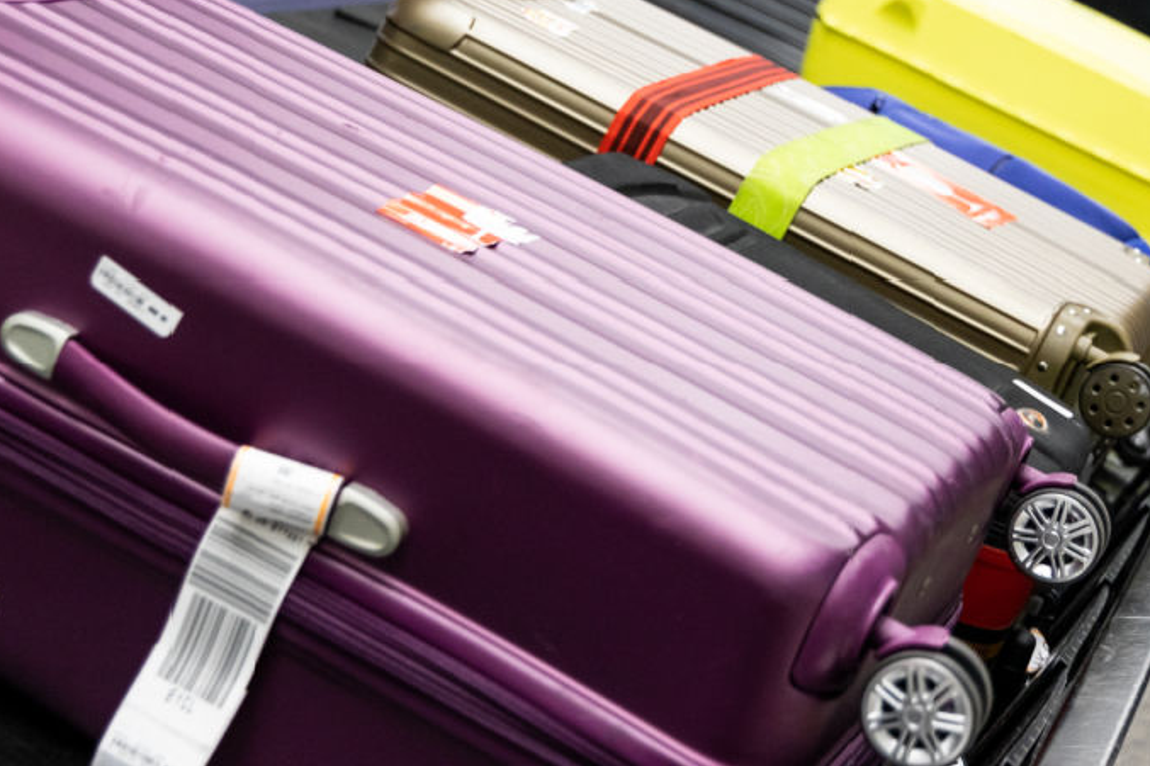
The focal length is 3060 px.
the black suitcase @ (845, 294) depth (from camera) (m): 2.06
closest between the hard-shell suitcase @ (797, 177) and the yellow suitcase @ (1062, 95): hard-shell suitcase
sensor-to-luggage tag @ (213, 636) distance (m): 1.62
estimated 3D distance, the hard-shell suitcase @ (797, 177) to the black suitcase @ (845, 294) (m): 0.17
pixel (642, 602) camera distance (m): 1.55
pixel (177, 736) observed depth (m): 1.63
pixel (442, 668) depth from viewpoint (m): 1.58
